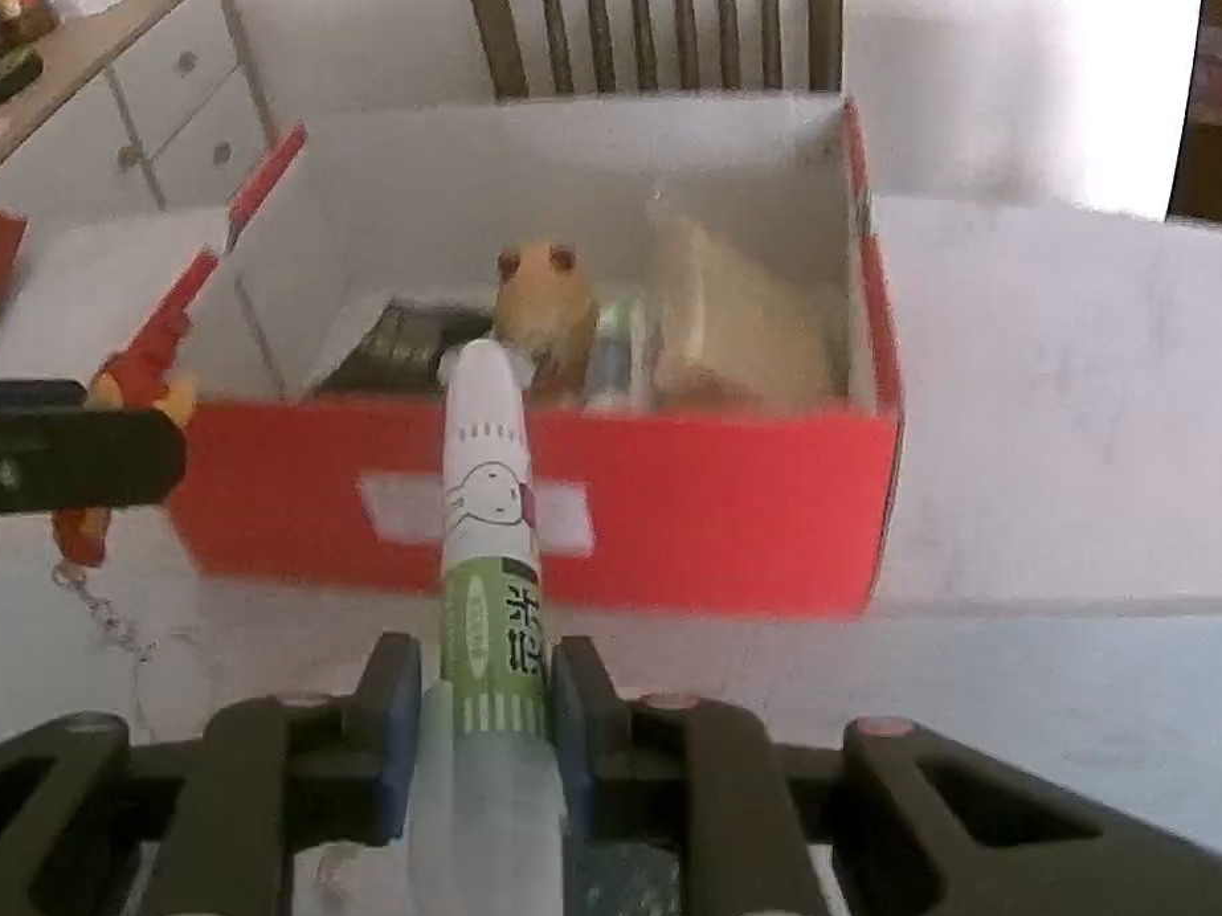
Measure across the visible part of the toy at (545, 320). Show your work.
Real size: about 4.2 cm
Edges: (495, 320), (596, 320)
Size in the image = 596 - 495 = 101 px
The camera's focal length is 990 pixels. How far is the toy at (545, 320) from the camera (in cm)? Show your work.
Depth = focal length * real size / size in the image = 990 * 4.2 / 101 = 41.2 cm
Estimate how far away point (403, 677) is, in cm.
11.5
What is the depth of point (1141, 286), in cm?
43.3
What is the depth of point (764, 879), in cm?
6.4
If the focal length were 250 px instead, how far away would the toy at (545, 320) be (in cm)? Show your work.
Depth = focal length * real size / size in the image = 250 * 4.2 / 101 = 10.4 cm
